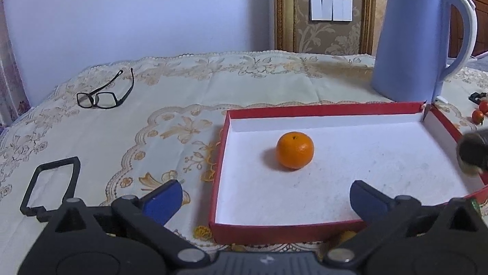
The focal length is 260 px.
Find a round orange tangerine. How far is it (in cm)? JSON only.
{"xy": [295, 150], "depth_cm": 27.8}
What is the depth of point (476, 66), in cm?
90.9
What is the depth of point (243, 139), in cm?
34.8
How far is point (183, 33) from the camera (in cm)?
92.1
